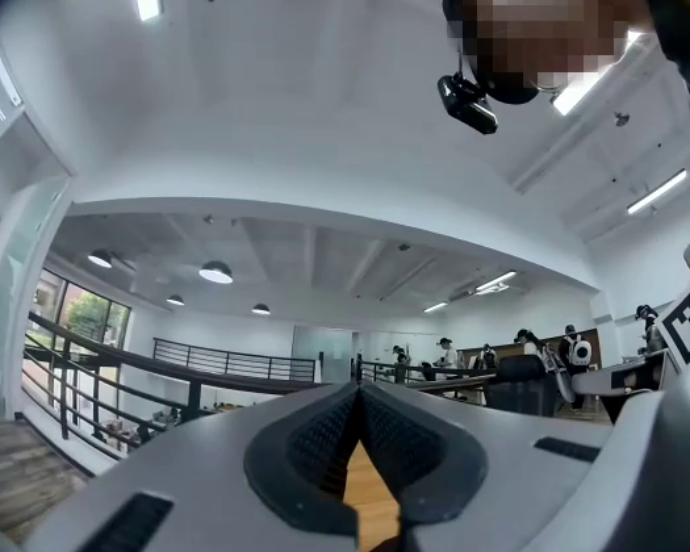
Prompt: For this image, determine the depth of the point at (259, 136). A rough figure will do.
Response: around 160 cm

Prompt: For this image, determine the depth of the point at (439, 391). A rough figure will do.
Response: around 112 cm

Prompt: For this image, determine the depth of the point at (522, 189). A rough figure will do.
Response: around 225 cm

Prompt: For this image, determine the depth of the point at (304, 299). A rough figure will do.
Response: around 611 cm

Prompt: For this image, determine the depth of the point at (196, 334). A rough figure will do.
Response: around 513 cm

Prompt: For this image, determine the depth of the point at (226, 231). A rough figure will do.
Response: around 388 cm

